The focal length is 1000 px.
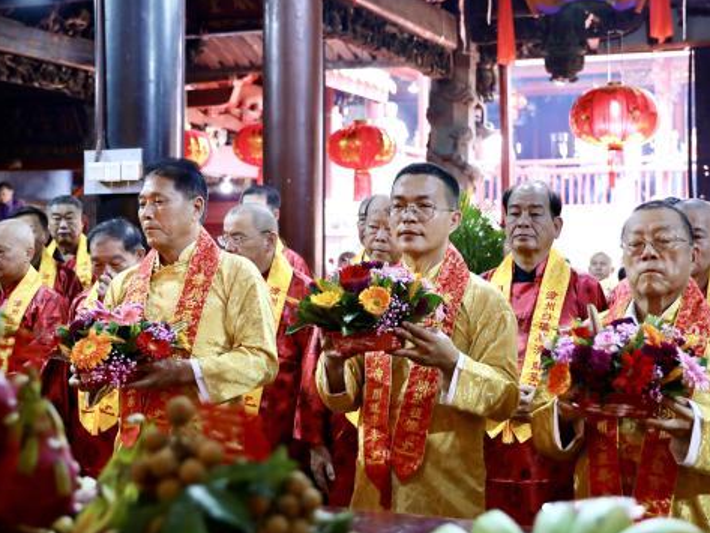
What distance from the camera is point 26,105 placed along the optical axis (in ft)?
41.7

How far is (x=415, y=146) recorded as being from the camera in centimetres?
1693

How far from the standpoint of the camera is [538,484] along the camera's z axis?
4022 mm

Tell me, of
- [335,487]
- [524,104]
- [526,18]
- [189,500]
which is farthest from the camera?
[524,104]

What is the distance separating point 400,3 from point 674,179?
5743 mm

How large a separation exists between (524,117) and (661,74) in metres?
3.21

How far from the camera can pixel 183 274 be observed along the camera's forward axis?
352cm

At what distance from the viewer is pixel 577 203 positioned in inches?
532

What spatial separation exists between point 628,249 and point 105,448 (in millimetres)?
2900

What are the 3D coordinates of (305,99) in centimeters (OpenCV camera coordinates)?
(-33, -110, 660)

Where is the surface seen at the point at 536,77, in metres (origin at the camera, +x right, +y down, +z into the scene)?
(3.00, -3.13, 16.29)

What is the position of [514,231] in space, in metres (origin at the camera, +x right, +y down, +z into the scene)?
(0.74, -0.16, 4.63)

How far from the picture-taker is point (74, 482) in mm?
1386

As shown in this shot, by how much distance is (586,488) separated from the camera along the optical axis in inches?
112

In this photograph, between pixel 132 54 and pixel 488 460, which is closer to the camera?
pixel 488 460

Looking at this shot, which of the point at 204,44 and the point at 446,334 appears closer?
the point at 446,334

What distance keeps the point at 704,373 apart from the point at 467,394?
28.7 inches

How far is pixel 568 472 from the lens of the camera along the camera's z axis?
152 inches

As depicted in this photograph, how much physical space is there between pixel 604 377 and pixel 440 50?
26.1 ft

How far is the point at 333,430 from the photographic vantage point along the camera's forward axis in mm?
4397

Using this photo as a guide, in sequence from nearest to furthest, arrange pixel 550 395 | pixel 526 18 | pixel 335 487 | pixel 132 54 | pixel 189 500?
pixel 189 500, pixel 550 395, pixel 335 487, pixel 132 54, pixel 526 18

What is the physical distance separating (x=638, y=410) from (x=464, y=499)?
0.82 metres

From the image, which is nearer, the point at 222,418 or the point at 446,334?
the point at 222,418
